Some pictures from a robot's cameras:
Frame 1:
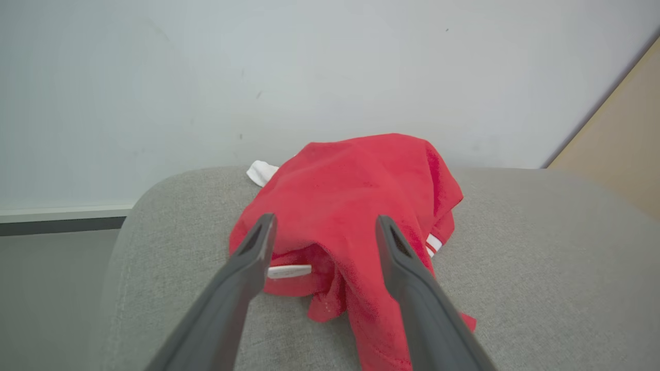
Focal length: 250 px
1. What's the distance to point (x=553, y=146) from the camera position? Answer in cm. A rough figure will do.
~81 cm
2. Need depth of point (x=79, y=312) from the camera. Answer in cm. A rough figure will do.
~44 cm
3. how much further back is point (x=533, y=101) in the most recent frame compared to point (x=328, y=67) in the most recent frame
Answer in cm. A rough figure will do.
~19 cm
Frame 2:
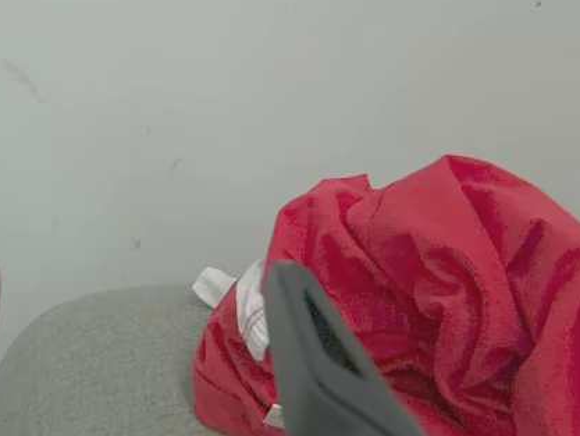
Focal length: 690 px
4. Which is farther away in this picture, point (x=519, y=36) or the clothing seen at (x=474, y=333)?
Point (x=519, y=36)
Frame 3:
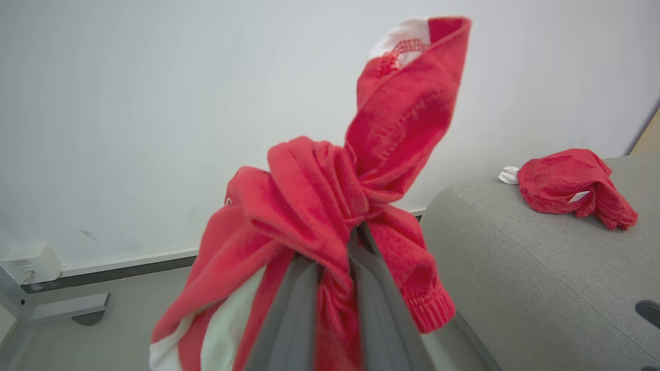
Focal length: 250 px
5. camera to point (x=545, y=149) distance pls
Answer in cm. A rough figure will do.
~102 cm
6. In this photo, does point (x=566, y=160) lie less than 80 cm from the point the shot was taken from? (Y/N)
Y
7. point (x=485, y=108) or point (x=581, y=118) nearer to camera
Point (x=485, y=108)
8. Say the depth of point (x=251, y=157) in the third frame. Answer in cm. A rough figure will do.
~68 cm
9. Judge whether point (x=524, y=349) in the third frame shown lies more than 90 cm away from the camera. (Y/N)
N
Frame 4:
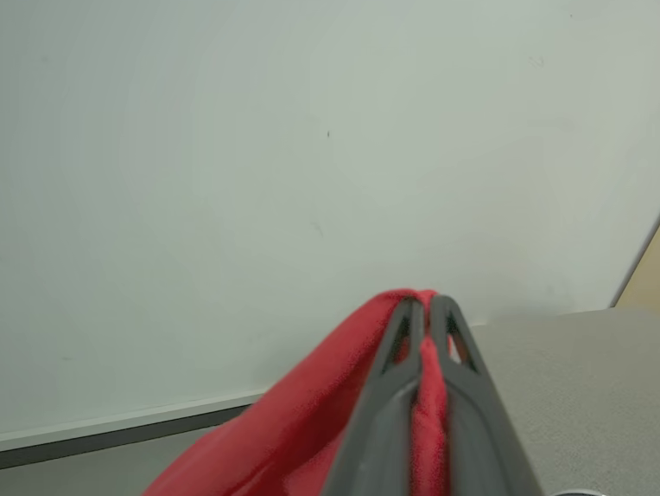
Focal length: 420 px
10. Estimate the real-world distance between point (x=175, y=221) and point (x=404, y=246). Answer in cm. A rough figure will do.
~44 cm
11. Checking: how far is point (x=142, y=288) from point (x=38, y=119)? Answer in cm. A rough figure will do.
~26 cm
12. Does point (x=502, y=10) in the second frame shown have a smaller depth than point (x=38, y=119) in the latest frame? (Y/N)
N
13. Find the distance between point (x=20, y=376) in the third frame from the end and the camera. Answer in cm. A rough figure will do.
~40 cm
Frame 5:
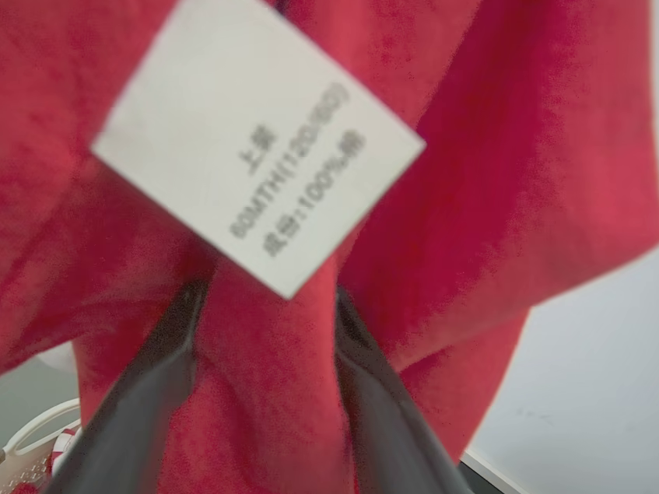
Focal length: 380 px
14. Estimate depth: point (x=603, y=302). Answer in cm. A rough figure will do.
~60 cm
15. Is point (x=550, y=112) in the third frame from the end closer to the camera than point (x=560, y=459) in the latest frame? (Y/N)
N
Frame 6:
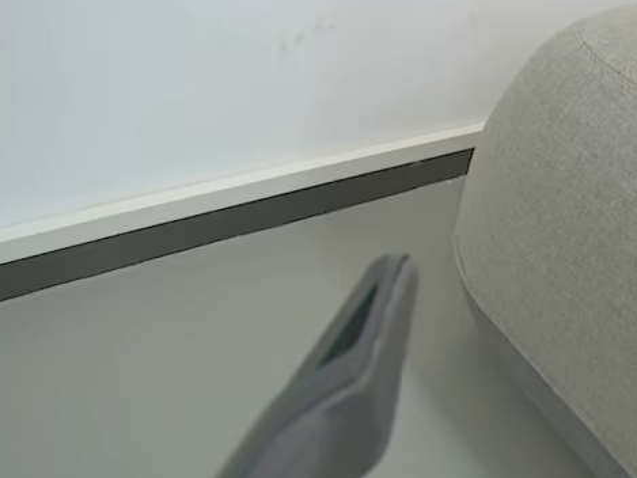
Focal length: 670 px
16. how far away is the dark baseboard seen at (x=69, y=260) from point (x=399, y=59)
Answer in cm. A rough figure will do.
~35 cm
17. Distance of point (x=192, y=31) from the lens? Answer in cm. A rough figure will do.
~57 cm
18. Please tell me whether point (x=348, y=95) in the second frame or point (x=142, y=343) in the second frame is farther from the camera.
Point (x=348, y=95) in the second frame
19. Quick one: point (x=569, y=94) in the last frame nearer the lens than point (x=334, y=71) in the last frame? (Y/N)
Y
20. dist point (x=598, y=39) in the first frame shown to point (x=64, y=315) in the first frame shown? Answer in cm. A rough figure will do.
~131 cm
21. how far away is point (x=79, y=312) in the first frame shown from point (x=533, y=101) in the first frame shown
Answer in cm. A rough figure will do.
~114 cm
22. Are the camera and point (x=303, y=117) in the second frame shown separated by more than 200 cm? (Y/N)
N
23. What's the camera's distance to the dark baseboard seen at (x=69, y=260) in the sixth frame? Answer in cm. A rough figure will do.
~66 cm
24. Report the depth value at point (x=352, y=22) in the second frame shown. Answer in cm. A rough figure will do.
~71 cm
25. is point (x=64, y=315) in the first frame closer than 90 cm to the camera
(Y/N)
Y
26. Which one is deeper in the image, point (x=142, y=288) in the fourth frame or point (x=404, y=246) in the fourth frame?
Point (x=404, y=246) in the fourth frame
